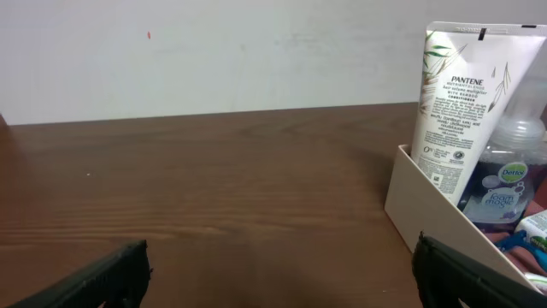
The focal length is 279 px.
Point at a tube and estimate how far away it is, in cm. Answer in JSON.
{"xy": [457, 103], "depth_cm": 22.7}
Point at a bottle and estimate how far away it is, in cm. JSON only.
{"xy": [504, 174], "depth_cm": 26.1}
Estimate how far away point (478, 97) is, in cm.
21.8
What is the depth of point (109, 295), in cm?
7.4
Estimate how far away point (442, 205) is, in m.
0.222
